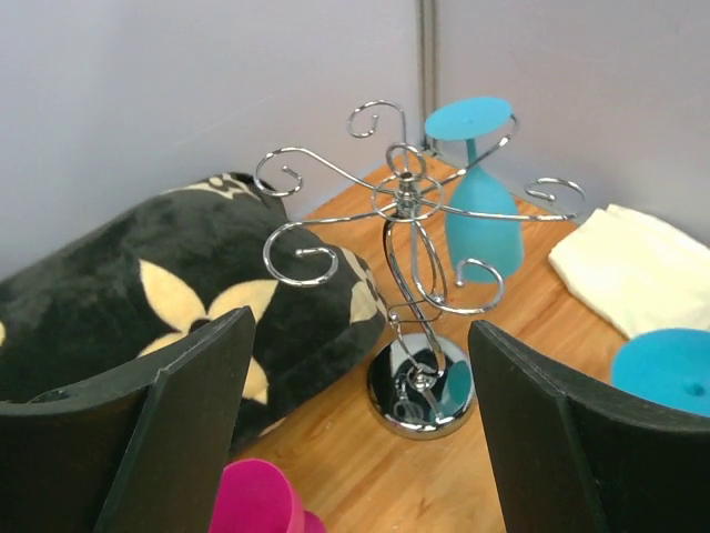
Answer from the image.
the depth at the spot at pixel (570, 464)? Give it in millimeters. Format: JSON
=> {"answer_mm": 76}
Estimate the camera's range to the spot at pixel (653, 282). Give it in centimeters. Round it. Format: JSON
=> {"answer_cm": 61}
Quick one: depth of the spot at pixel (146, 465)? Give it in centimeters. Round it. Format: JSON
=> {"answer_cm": 8}
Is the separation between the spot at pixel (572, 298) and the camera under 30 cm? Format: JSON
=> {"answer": false}
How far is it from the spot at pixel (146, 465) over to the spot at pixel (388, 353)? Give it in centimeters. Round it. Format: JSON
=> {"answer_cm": 53}
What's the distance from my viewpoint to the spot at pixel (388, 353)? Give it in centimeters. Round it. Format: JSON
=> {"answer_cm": 59}
